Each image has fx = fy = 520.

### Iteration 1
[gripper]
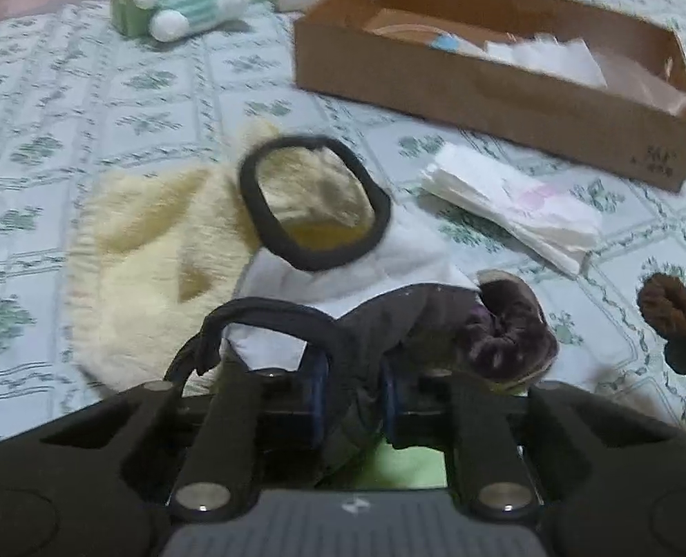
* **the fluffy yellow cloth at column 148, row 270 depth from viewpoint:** 28.4 cm.
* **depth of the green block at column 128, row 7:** 47.8 cm.
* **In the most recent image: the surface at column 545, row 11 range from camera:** 46.3 cm.
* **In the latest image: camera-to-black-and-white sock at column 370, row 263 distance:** 22.5 cm.

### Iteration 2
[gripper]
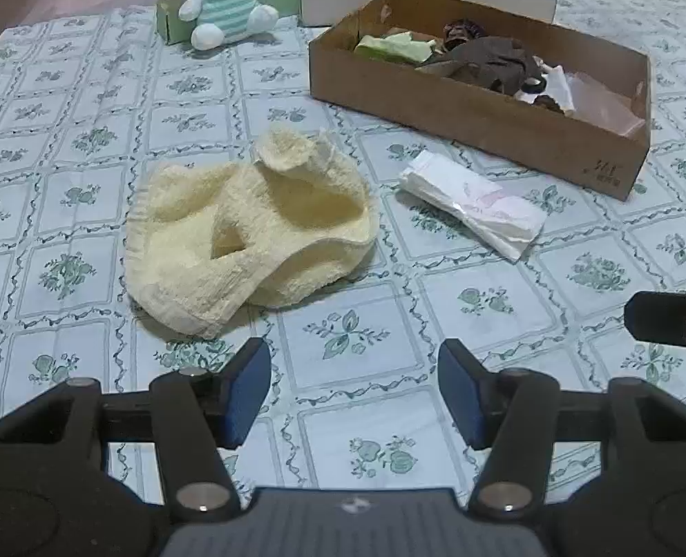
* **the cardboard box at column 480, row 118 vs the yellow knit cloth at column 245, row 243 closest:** The yellow knit cloth.
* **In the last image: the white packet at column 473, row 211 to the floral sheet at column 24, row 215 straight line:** 38.5 cm.

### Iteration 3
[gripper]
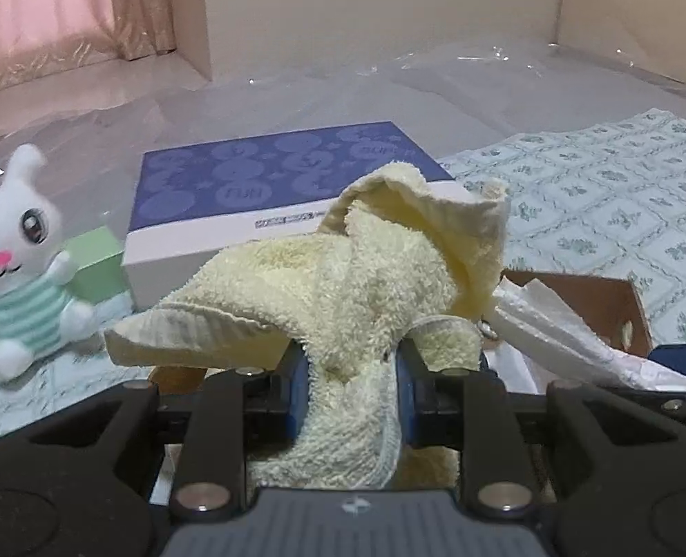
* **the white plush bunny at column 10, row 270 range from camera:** 36.9 cm.
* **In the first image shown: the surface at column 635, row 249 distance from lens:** 30.4 cm.
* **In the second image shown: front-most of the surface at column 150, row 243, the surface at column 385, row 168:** The surface at column 150, row 243.
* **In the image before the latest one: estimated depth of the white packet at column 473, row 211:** 38.6 cm.
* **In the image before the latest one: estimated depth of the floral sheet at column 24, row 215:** 39.5 cm.
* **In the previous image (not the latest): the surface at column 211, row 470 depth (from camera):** 7.1 cm.
